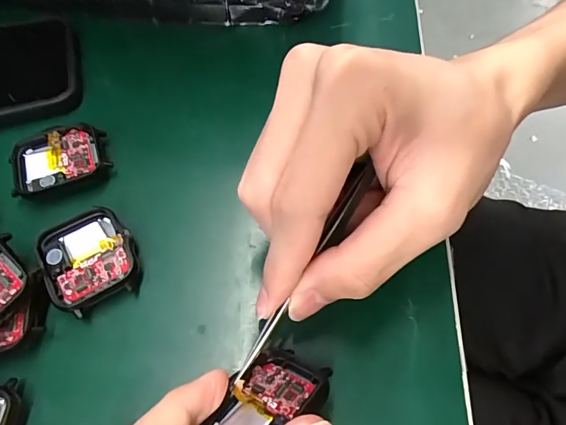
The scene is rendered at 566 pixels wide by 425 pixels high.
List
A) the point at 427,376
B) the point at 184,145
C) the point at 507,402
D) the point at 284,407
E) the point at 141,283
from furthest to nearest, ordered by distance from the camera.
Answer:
the point at 507,402
the point at 184,145
the point at 141,283
the point at 427,376
the point at 284,407

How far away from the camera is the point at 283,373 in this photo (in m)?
0.15

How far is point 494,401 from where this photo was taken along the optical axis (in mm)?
314

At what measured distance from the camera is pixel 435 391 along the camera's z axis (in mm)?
159

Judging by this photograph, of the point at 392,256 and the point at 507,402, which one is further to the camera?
the point at 507,402

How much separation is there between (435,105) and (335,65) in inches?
1.59

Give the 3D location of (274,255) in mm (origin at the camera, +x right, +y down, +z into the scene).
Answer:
(-3, 16, 149)

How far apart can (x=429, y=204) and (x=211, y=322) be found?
10.3 cm

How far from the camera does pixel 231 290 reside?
18.1 cm

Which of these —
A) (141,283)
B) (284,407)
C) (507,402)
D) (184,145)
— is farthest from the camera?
(507,402)

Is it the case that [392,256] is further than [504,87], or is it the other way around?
[504,87]

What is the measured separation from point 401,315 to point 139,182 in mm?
151

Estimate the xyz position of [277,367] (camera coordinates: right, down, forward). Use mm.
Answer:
(-2, 61, 157)

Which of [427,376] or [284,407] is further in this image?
[427,376]

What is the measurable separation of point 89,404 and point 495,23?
1.52m

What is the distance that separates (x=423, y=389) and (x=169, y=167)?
0.17 metres

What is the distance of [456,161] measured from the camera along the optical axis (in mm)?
141

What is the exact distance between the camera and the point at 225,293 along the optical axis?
0.593ft

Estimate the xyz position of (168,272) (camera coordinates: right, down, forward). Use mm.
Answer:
(-54, 28, 187)

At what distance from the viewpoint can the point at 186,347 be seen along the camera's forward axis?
0.553 ft

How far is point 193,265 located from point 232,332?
0.04 meters

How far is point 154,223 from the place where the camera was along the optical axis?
202 millimetres

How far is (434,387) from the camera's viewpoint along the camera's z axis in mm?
160
